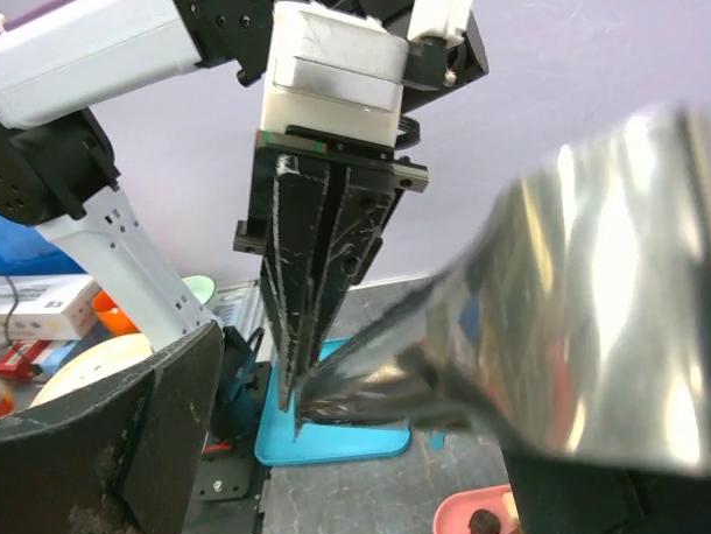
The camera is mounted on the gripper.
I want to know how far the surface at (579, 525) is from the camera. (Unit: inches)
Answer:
3.3 in.
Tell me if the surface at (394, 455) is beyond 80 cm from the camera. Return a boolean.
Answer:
False
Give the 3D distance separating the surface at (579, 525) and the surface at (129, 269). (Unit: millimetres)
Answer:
410 mm.
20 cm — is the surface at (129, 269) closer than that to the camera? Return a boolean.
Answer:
False
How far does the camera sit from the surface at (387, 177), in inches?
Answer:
7.7 in.
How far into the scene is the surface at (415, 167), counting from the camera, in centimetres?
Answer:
21.2 cm.
